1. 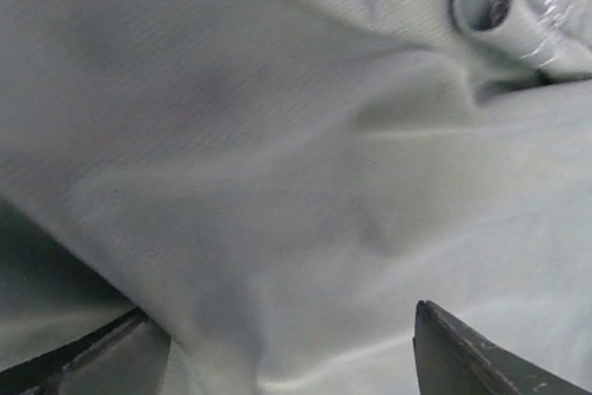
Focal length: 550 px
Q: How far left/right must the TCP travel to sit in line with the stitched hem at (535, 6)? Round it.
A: right by 6 cm
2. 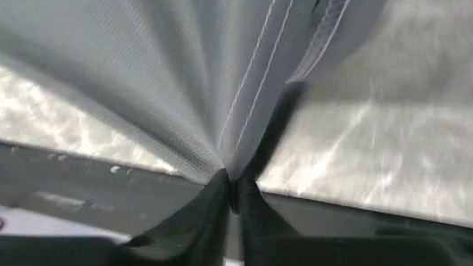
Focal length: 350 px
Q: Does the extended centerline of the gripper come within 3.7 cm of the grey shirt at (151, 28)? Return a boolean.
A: false
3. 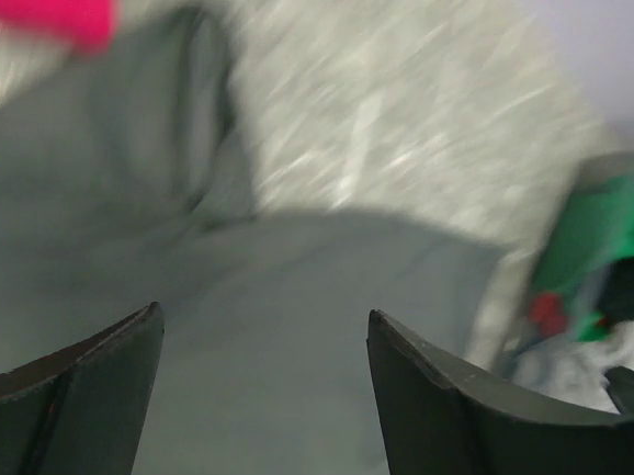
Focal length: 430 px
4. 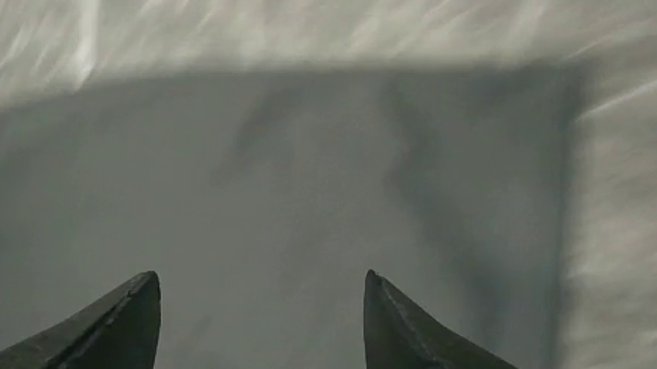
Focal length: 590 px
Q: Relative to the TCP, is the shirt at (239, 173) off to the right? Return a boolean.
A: false
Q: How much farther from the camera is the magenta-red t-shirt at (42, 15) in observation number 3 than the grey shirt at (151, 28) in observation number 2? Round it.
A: 4 cm
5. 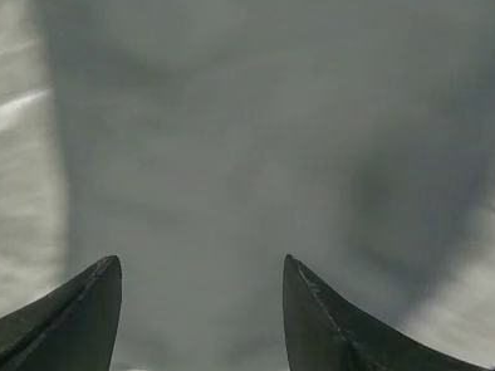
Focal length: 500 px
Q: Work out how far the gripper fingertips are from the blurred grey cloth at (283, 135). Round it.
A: 13 cm
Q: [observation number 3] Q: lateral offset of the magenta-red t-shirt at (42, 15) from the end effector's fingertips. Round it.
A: left by 11 cm
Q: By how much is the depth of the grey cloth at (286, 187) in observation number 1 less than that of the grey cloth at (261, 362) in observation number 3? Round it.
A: 22 cm
